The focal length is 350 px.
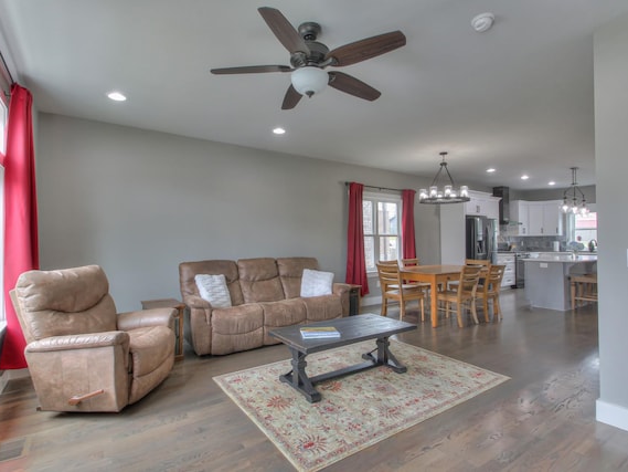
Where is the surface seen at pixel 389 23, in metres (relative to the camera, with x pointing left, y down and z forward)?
(-0.49, -1.37, 2.23)

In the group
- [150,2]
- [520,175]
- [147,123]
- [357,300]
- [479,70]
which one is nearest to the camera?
[150,2]

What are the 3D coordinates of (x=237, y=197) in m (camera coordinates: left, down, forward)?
(1.08, -0.55, 5.01)

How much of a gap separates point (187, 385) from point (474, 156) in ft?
17.0

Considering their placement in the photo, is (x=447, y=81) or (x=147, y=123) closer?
(x=447, y=81)

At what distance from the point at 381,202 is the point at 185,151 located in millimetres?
3666

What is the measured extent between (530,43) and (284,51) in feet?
5.79

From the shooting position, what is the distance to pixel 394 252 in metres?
6.85

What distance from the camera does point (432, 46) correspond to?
8.08ft

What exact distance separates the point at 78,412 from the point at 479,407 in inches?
113

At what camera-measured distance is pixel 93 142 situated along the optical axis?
4063 mm

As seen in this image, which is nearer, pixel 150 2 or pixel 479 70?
pixel 150 2

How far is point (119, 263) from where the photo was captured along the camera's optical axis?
4160 millimetres

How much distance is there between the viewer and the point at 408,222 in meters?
6.77

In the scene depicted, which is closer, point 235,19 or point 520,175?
point 235,19

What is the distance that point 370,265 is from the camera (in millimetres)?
6480

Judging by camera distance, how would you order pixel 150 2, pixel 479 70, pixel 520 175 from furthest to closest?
pixel 520 175
pixel 479 70
pixel 150 2

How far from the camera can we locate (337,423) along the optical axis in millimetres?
2300

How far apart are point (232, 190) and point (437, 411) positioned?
375 cm

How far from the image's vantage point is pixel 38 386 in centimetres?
244

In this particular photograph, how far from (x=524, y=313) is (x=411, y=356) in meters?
3.05

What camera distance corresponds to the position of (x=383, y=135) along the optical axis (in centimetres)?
450

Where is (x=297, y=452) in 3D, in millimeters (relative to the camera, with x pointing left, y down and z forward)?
(93, 1253, 2013)
